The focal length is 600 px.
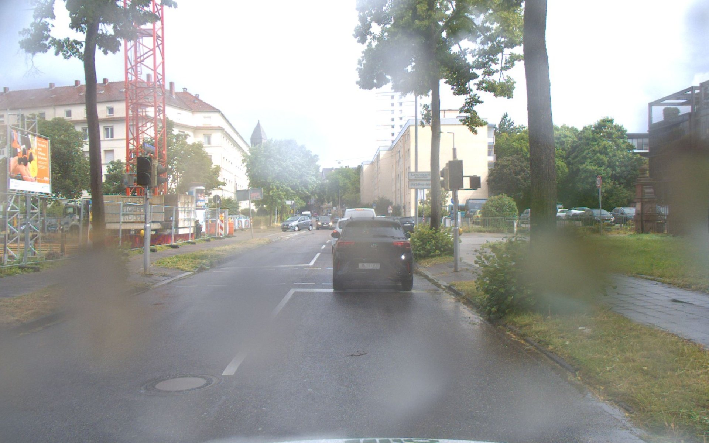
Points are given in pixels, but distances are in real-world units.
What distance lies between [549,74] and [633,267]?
6.86 meters

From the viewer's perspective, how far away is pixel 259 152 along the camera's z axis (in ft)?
248

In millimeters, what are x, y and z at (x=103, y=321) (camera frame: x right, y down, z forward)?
(-5631, 2173, 13072)

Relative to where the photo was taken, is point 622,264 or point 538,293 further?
point 622,264

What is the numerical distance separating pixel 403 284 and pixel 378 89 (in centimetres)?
1243

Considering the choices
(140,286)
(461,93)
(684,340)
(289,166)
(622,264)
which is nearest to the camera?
(684,340)

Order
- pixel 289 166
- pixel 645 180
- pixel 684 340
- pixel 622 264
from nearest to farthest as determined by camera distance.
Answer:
pixel 684 340, pixel 622 264, pixel 645 180, pixel 289 166

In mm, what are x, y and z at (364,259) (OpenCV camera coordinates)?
(93, 821, 12354)

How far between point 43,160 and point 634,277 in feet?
67.0

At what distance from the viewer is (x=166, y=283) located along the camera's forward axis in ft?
50.3

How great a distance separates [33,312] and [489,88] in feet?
54.2

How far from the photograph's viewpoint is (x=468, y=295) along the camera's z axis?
1152cm

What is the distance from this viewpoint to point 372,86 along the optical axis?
22158mm

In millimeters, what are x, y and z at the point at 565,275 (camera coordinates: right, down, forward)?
(3036, 819, 8806)

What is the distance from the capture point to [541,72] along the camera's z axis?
9.27 meters

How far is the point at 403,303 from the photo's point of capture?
12.3 metres

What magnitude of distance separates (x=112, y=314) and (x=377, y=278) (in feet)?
19.0

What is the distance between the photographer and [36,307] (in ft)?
32.3

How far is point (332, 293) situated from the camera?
40.8 ft

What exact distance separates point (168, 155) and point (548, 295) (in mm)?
43790

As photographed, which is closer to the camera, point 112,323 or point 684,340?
point 684,340

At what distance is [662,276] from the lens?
41.2 feet

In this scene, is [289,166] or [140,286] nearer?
[140,286]
